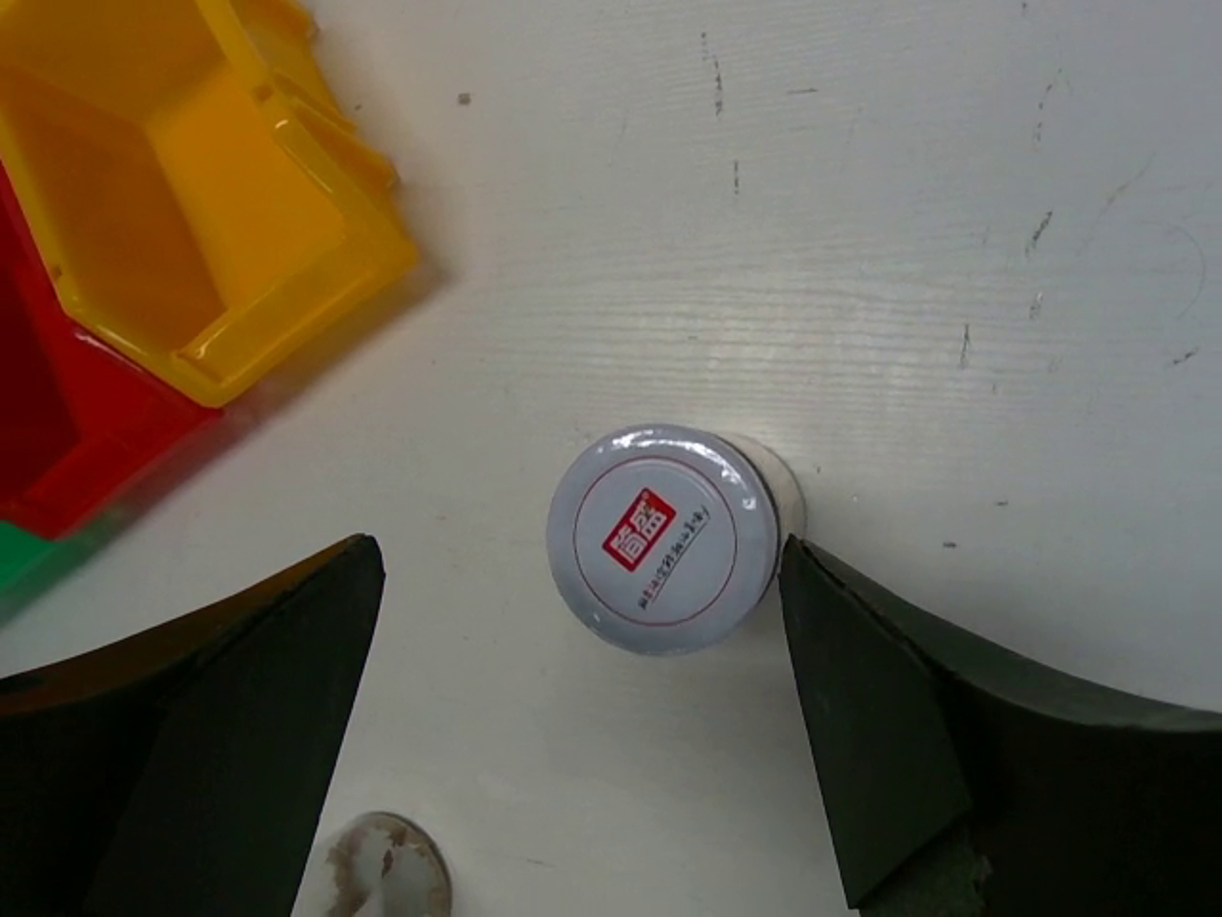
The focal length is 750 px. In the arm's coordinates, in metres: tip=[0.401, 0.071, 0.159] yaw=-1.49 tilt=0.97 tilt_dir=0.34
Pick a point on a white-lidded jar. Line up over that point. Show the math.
White-lidded jar: at (667, 541)
Spot straight below the gripper: (651, 541)
Error right in the picture ≈ 0.004 m
Error up in the picture ≈ 0.000 m
Picture right, in the arm's axes = (cos(yaw), sin(yaw)) = (cos(-1.49), sin(-1.49)) = (0.081, -0.997)
Picture up, in the arm's axes = (-sin(yaw), cos(yaw)) = (0.997, 0.081)
Move = error right · picture right + error up · picture up = 0.004 · (0.081, -0.997) + 0.000 · (0.997, 0.081) = (0.000, -0.004) m
Target = tip + move = (0.401, 0.071) + (0.000, -0.004) = (0.401, 0.067) m
Distance to move = √(0.000² + (-0.004)²) = 0.004 m
Lined up before the move (within 0.02 m)? 0.004 < 0.02, so yes
